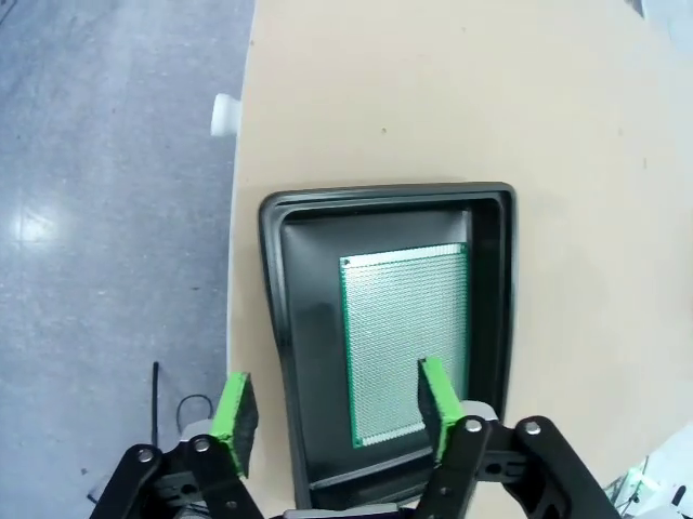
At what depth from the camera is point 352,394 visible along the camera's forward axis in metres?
0.218

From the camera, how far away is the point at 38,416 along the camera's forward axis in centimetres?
89.2

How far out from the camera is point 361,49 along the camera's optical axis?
193 millimetres

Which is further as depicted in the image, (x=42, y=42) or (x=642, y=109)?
(x=42, y=42)

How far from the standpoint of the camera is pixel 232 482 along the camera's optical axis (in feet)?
0.262

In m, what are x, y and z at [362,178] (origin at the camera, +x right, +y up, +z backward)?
(0.009, 0.045, -0.203)

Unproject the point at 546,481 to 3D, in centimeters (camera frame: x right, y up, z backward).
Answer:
(5.2, -5.6, -8.1)

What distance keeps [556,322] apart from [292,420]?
0.215 meters

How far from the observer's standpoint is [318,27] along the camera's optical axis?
0.603ft

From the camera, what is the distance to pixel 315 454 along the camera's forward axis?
0.708ft

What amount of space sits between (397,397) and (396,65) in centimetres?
19.6

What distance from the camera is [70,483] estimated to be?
37.02 inches

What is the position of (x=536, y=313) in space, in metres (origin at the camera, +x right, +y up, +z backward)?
(0.141, -0.036, -0.264)

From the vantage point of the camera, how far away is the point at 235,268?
7.39 inches

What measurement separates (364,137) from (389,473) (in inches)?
8.14

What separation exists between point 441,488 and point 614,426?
417mm

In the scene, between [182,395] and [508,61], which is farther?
[182,395]

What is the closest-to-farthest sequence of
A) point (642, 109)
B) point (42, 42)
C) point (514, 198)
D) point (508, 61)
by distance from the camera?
1. point (514, 198)
2. point (508, 61)
3. point (642, 109)
4. point (42, 42)

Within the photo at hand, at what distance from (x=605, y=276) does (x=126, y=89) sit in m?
1.126

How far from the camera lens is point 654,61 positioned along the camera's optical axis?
30.2 centimetres

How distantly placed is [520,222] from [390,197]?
0.117 metres

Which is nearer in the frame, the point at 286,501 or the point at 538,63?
the point at 286,501

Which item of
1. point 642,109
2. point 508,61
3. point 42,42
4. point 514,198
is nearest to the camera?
point 514,198
